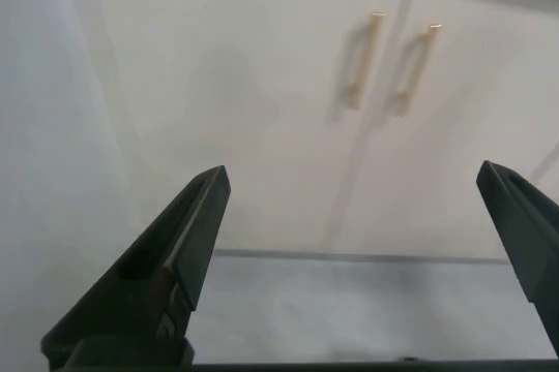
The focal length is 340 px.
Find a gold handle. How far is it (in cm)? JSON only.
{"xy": [429, 35], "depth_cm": 47.3}
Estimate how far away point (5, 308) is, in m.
0.360
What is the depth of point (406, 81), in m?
0.527
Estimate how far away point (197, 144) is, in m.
0.581
